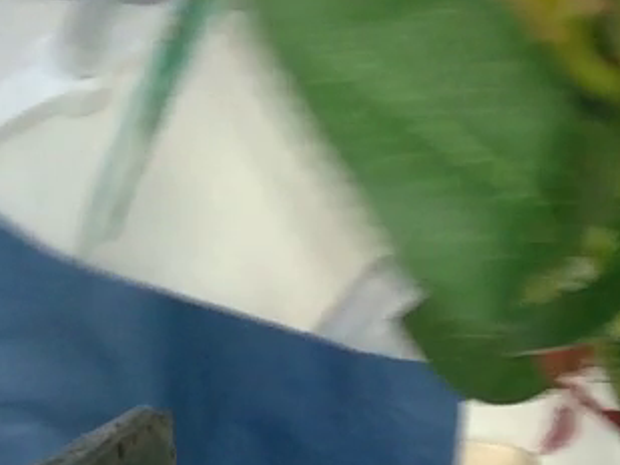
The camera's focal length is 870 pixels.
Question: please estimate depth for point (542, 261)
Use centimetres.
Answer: 12.9

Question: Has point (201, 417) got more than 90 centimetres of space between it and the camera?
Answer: Nope

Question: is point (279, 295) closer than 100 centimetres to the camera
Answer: Yep

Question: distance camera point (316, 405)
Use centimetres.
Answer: 44.1

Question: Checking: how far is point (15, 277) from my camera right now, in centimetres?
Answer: 54.7

